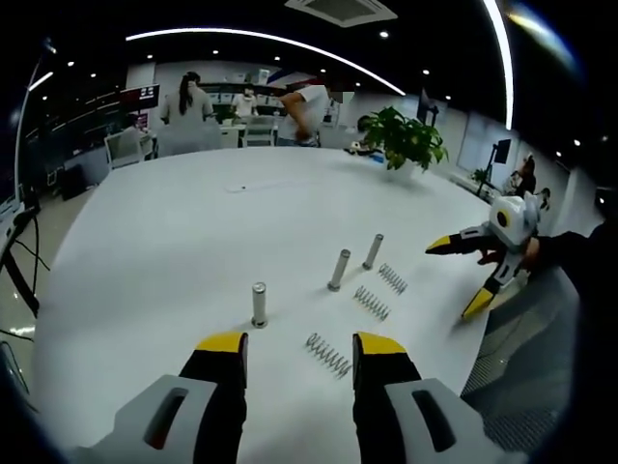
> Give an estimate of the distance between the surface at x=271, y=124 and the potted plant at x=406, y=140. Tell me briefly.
Close to 270.5 centimetres.
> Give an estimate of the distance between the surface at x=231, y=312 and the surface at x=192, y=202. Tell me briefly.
Close to 30.9 centimetres.
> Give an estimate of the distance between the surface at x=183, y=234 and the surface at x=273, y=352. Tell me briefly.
Close to 25.0 centimetres.
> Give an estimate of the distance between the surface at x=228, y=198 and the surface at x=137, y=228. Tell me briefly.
Close to 21.8 centimetres.
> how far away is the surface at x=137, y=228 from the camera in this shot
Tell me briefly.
Depth: 29.5 centimetres.
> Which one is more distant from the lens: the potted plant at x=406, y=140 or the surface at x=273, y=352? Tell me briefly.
The potted plant at x=406, y=140 is further.
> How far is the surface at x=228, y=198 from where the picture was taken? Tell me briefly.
It's roughly 44.1 centimetres from the lens.
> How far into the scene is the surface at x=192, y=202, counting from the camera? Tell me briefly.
About 40.4 centimetres.
